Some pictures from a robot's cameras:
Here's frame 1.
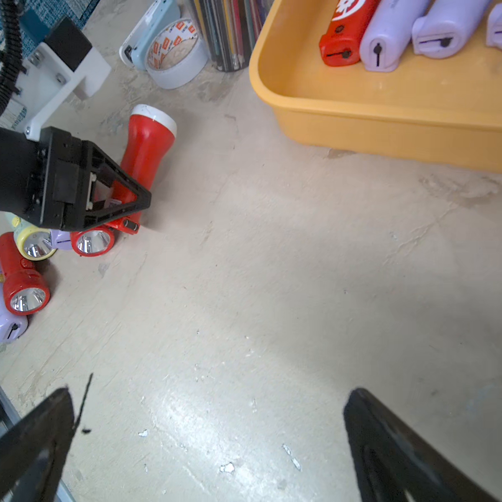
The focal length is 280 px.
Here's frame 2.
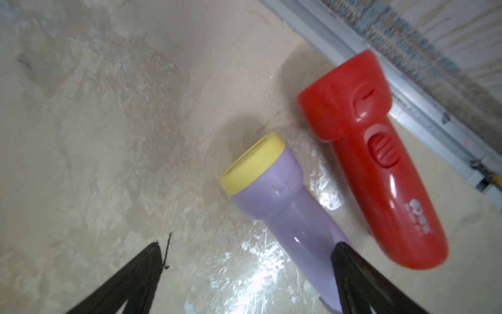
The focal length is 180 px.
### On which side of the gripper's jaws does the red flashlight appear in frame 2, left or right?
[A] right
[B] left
[A] right

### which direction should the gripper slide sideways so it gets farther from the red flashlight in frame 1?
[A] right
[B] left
[A] right

